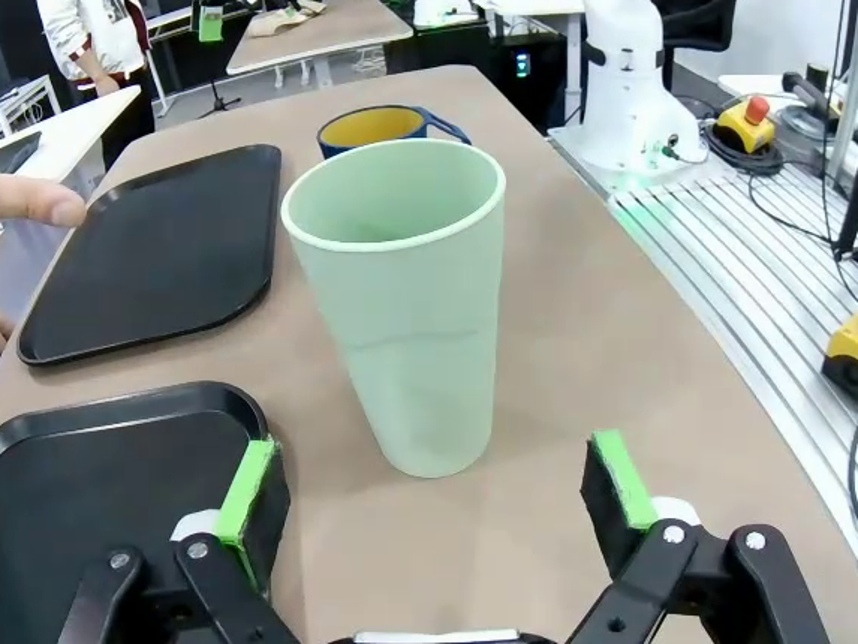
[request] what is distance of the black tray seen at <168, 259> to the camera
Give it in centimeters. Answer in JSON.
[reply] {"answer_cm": 48.3}
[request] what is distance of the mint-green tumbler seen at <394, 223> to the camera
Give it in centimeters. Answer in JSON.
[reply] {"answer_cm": 25.4}
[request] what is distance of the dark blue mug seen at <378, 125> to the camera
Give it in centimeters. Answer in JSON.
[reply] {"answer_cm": 40.2}
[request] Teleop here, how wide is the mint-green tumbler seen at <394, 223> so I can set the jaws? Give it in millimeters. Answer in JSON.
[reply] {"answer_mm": 73}
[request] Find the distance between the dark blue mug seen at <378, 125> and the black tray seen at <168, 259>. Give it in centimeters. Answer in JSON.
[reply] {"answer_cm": 24.9}
